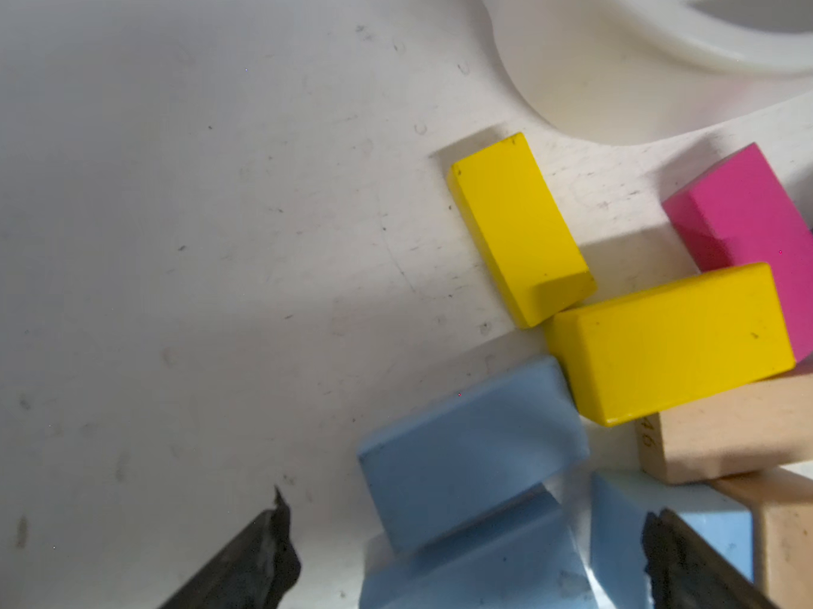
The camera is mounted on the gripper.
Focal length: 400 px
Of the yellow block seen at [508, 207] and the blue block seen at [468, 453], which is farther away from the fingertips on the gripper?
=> yellow block
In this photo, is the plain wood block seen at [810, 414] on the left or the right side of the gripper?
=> right
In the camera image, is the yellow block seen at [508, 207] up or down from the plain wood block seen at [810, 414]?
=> up
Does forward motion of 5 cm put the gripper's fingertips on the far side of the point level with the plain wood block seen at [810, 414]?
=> yes
